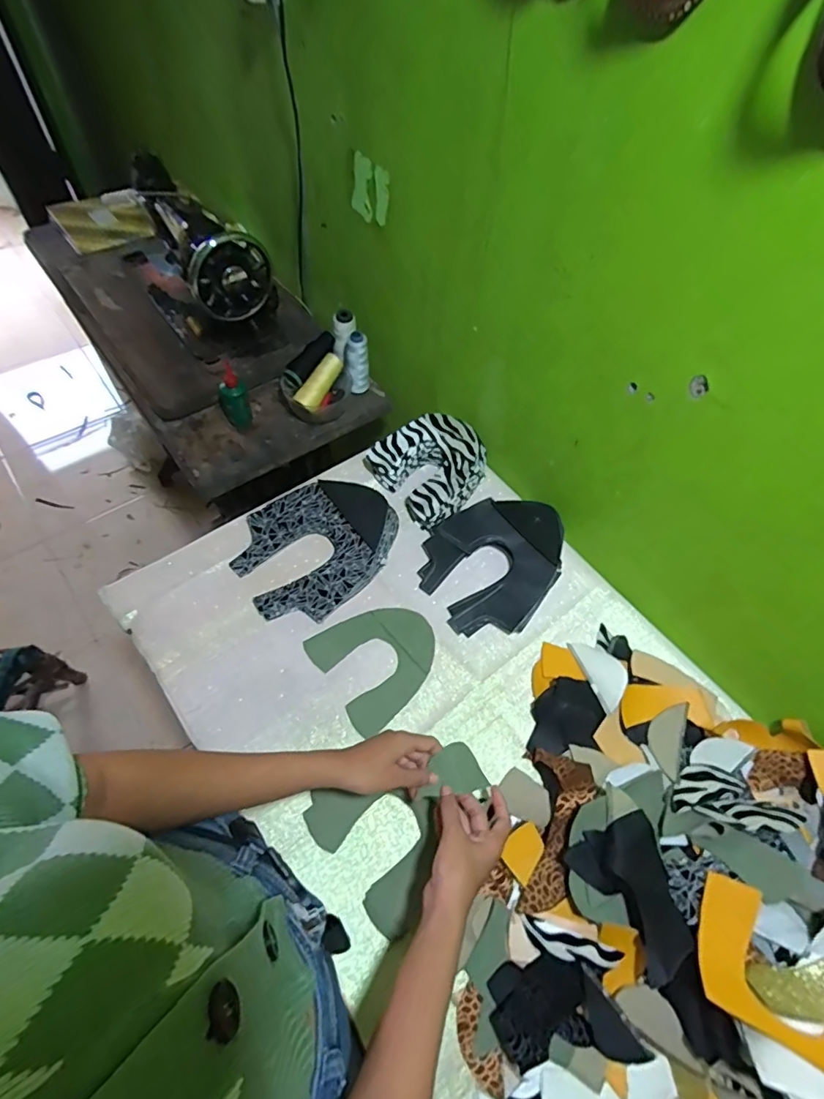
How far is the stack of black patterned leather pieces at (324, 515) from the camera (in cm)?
74.9
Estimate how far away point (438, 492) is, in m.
0.79
